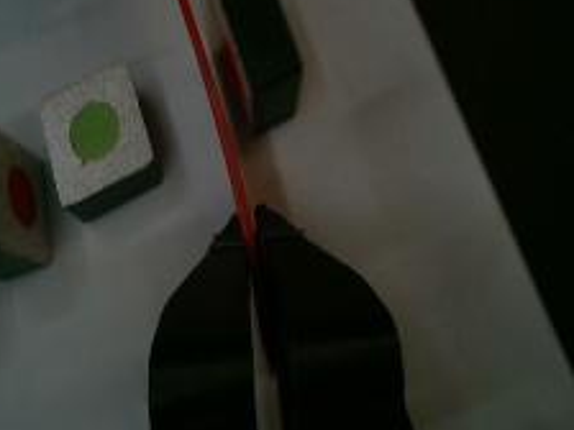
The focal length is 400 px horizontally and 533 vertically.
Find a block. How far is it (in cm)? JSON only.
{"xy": [103, 157], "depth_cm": 14.8}
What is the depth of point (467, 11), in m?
0.185
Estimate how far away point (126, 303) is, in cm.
16.1
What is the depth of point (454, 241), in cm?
15.9
